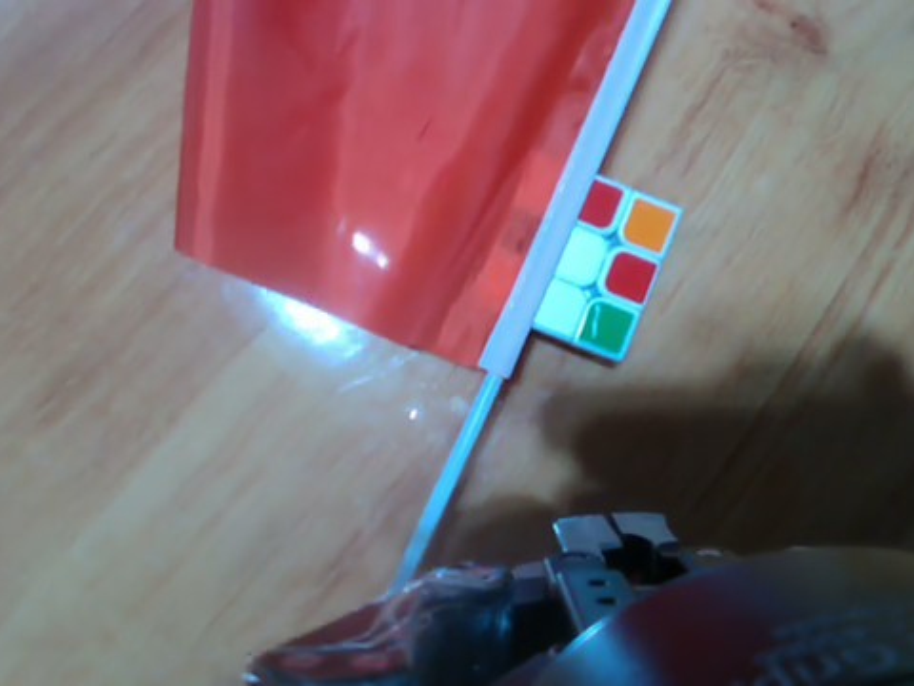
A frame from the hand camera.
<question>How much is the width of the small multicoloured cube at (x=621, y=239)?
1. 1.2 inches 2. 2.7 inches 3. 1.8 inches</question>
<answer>1</answer>
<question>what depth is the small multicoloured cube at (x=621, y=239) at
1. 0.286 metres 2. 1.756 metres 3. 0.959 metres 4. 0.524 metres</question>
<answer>1</answer>
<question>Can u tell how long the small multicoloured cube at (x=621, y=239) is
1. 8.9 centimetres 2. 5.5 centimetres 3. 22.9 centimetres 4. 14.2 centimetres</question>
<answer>2</answer>
